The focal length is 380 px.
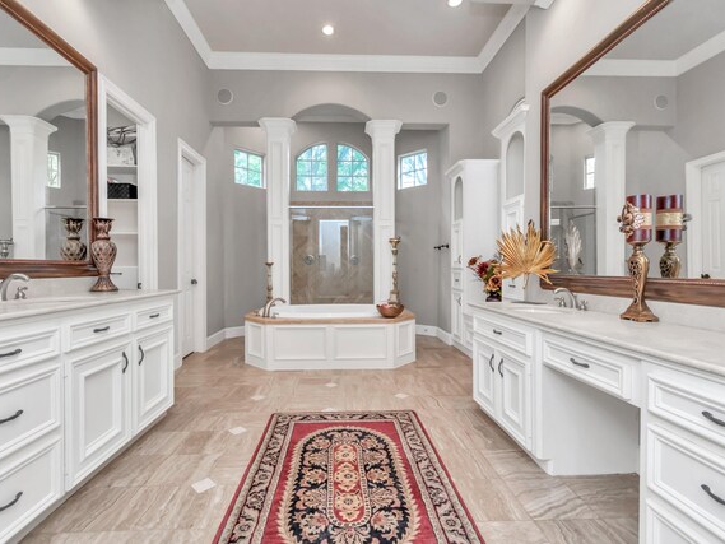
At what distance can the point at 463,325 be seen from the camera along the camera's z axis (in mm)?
4436

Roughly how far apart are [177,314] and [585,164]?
148 inches

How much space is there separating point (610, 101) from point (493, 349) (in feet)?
5.10

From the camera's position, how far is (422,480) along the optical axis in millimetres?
1838

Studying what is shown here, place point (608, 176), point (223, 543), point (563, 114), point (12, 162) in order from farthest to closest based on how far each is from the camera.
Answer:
point (563, 114) > point (608, 176) > point (12, 162) > point (223, 543)

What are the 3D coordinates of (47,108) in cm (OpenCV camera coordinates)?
(-172, -89, 199)

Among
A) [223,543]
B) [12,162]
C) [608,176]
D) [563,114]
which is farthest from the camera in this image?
[563,114]

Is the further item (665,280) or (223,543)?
(665,280)

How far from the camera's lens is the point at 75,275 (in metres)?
2.25

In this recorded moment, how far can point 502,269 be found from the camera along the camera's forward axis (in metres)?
2.73

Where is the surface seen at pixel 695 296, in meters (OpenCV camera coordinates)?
(1.41, 0.10, 1.63)

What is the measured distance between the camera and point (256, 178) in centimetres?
595

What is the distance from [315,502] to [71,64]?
2.81m

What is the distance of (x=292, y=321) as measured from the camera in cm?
375

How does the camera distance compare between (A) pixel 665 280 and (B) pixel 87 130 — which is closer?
(A) pixel 665 280

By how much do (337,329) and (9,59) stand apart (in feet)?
9.70

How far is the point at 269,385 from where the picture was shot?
3270 millimetres

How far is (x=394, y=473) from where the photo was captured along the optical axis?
1.90 m

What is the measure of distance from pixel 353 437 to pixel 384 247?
9.16 feet

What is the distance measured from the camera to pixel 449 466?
6.48ft

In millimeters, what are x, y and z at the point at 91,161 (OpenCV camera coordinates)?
(-1747, -713, 2361)

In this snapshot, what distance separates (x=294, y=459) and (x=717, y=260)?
213 cm

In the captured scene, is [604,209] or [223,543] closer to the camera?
[223,543]
